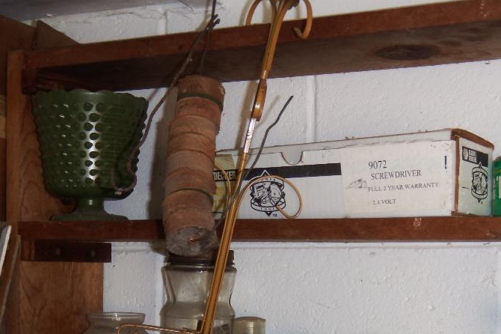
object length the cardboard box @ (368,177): 28.8cm
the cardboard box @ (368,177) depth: 114.8cm
